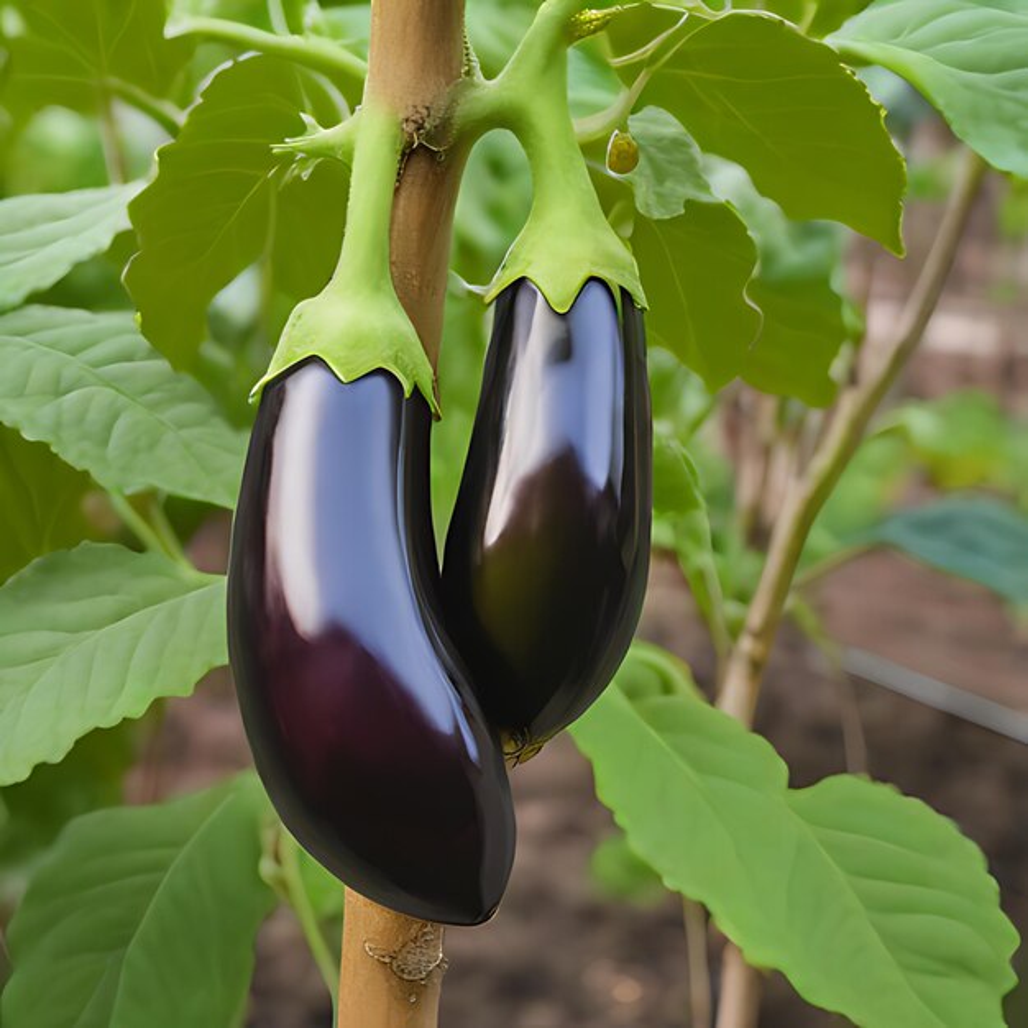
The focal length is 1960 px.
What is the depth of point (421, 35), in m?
0.56
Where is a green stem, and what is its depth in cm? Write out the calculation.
Position in the image: (276, 45)
Edge pixels: (174, 22), (367, 68)
Span in the image = √((367 - 174)² + (68 - 22)²) = 198 px
Physical span ≈ 6.8 cm
Distance from the camera = focal length · physical span / span in the image = 1960 · 6.8 / 198 = 67.3 cm
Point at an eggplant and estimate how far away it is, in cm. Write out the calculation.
Position in the image: (362, 651)
Edge pixels: (298, 365), (421, 917)
Span in the image = √((421 - 298)² + (917 - 365)²) = 566 px
Physical span ≈ 15.0 cm
Distance from the camera = focal length · physical span / span in the image = 1960 · 15.0 / 566 = 51.9 cm
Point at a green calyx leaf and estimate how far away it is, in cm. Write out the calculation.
Position in the image: (362, 283)
Edge pixels: (348, 381), (378, 105)
Span in the image = √((378 - 348)² + (381 - 105)²) = 278 px
Physical span ≈ 7.6 cm
Distance from the camera = focal length · physical span / span in the image = 1960 · 7.6 / 278 = 53.6 cm
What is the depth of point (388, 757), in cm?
51.5
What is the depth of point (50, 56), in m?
0.84
